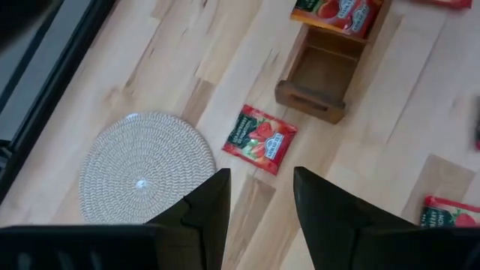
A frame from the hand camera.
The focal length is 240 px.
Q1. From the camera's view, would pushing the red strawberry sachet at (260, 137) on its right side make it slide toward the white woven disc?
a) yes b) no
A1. a

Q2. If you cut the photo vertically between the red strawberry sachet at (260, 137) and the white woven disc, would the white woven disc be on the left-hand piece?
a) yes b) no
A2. a

